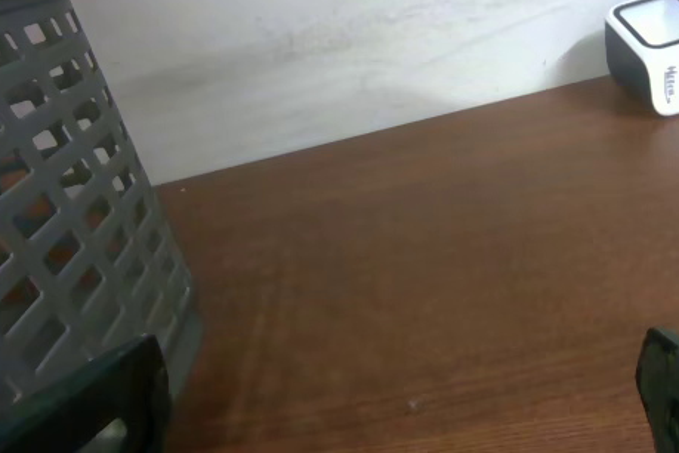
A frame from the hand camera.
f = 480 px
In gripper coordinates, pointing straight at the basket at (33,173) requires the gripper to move down.
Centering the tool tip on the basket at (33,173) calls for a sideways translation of 17.7 centimeters to the left.
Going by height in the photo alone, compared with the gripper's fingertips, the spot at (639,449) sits lower.
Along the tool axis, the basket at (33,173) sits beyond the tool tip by 13.5 centimeters.
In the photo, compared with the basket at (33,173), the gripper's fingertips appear lower.
